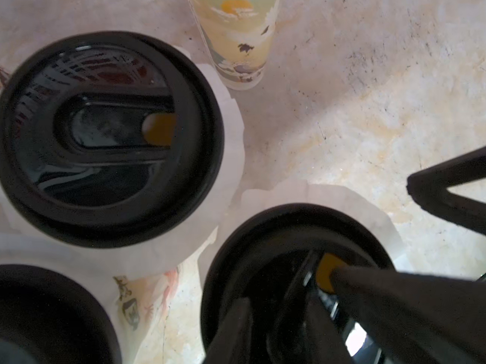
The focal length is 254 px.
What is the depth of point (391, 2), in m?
0.344
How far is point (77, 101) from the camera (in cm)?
9.7
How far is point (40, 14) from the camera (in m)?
0.283
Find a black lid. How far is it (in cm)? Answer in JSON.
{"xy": [261, 247], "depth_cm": 10.2}
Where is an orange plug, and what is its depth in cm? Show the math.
Position in the image: (323, 270)
Endpoints: (322, 289), (336, 256)
Size in the image = √((336 − 322)² + (289 − 256)²) = 36 px
Physical size ≈ 1.4 cm
Depth = focal length × physical size ÷ size in the image = 254 × 1.4 ÷ 36 = 9.9 cm
